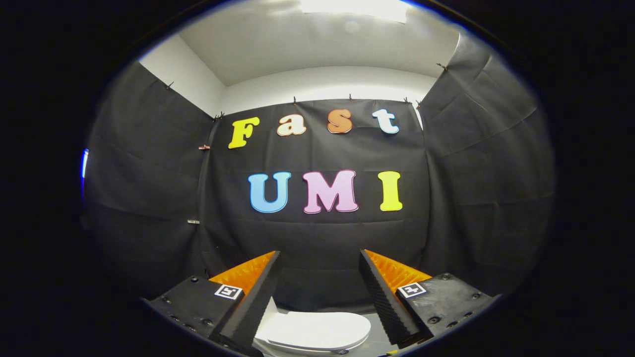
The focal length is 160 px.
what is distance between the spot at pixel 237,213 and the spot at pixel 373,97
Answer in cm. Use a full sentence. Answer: The 3D distance between the spot at pixel 237,213 and the spot at pixel 373,97 comes to 168.3 cm.
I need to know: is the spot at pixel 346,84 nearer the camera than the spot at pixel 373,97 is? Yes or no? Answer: No.
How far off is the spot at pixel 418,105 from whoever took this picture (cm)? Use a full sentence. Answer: The depth of the spot at pixel 418,105 is 118.2 cm.
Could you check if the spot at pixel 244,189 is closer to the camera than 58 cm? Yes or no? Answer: No.
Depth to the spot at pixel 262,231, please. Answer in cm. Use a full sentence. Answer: Judging by eye, the spot at pixel 262,231 is 100.3 cm from the camera.
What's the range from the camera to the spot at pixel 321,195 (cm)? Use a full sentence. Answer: The distance between the lens and the spot at pixel 321,195 is 104.2 cm.
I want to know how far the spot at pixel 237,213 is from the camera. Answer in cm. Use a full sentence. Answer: The spot at pixel 237,213 lies at roughly 103.0 cm from the camera.
